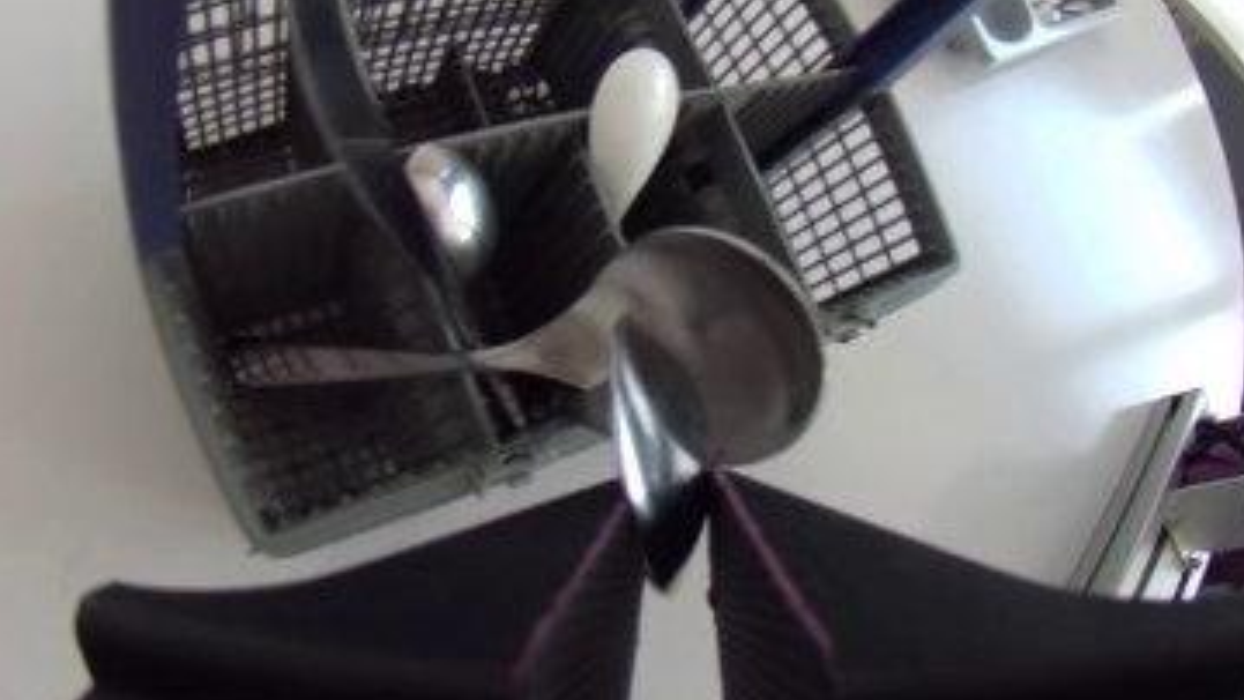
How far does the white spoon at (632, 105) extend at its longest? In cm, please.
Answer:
3.7 centimeters.
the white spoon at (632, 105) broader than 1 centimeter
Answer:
Yes.
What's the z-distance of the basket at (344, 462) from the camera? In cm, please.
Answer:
24.1 centimeters.
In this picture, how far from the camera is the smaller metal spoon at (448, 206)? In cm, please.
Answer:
17.8 centimeters.
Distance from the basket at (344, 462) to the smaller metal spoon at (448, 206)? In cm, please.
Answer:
11.5 centimeters.
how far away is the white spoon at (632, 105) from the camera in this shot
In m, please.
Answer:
0.192 meters.
